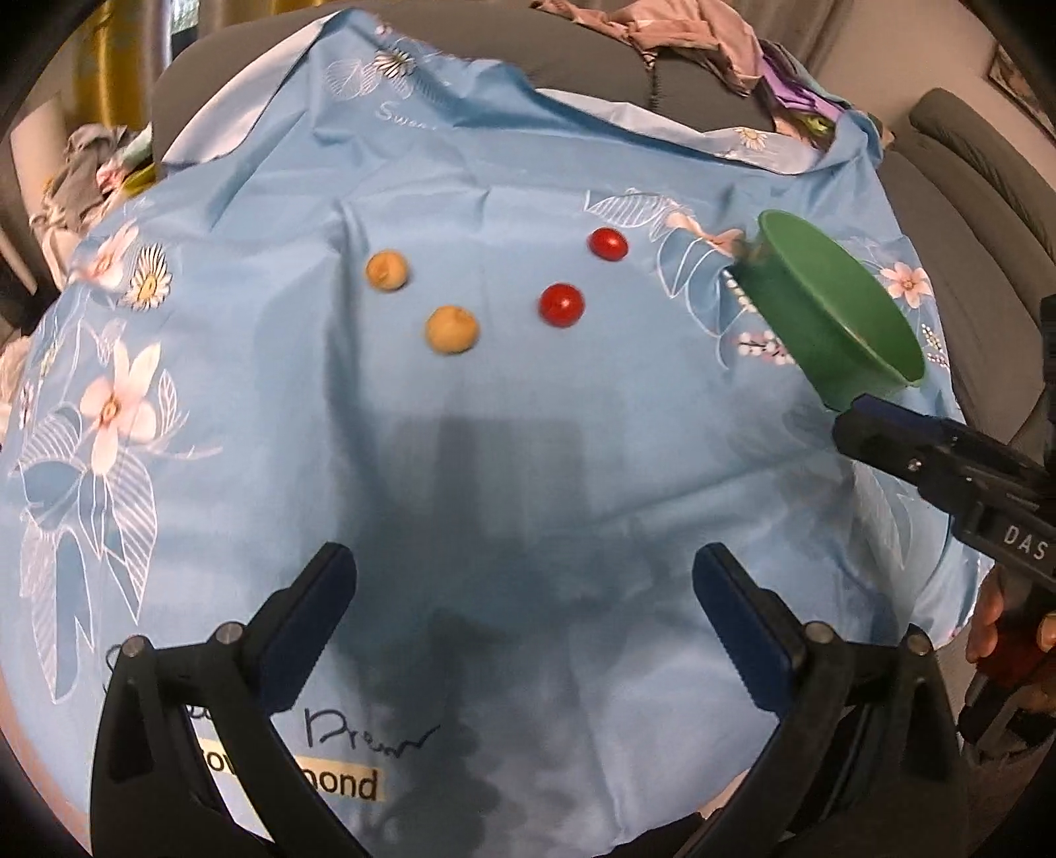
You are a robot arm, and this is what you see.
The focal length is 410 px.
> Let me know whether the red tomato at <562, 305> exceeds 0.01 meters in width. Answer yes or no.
Yes.
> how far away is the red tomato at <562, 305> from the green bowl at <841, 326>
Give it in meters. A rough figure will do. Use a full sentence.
The distance of the green bowl at <841, 326> from the red tomato at <562, 305> is about 0.19 meters.
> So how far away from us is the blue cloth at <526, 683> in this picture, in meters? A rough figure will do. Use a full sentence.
Looking through the camera, the blue cloth at <526, 683> is about 0.12 meters away.
